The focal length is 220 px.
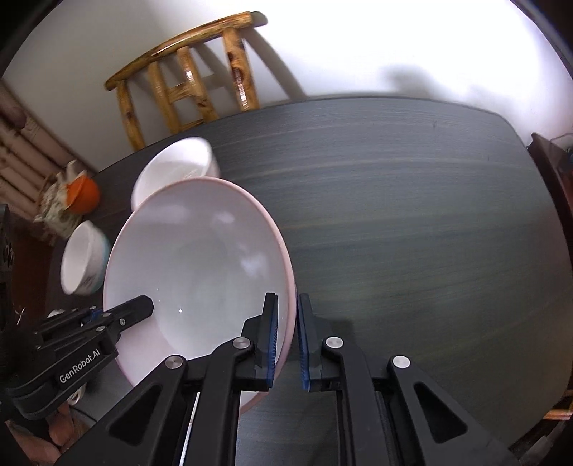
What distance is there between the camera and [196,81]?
344 mm

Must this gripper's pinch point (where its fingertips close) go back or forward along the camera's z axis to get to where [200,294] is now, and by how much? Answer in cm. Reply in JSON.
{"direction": "forward", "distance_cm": 3.1}

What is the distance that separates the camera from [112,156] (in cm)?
59.9

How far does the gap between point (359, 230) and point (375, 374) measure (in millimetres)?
170

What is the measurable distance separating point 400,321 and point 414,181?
0.522ft

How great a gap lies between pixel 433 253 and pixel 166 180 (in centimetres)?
33.0

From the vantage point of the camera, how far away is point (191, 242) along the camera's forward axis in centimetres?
15.7

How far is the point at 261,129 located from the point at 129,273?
0.261 metres

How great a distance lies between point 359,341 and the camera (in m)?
0.180

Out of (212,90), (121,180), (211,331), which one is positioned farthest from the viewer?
(212,90)

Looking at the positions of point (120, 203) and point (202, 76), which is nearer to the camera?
point (120, 203)

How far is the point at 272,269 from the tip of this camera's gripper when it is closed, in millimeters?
24

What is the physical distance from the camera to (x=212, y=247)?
0.513ft

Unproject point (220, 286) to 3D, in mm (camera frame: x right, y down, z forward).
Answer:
(-49, 31, 158)

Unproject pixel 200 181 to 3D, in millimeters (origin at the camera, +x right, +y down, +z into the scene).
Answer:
(-55, -40, 132)

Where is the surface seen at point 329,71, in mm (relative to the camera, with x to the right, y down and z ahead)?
(95, -378, 370)

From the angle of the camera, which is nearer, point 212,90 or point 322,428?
point 322,428

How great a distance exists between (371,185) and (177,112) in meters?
0.486

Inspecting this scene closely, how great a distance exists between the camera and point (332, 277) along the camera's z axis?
0.205 meters

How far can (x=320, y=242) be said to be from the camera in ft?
0.721

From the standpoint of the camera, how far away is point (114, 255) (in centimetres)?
13.4

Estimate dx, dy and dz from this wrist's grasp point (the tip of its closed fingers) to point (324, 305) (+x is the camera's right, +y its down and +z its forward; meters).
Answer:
(0.034, 0.020, 0.069)

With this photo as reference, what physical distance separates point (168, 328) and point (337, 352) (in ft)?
0.480

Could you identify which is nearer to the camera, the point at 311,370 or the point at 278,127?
the point at 311,370

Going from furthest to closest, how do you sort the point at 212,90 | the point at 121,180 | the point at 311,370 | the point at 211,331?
1. the point at 212,90
2. the point at 121,180
3. the point at 211,331
4. the point at 311,370

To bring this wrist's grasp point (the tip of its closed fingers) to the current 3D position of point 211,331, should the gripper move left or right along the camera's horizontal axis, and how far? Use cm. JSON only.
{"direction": "left", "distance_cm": 5.8}

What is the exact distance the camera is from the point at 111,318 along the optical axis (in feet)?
0.371
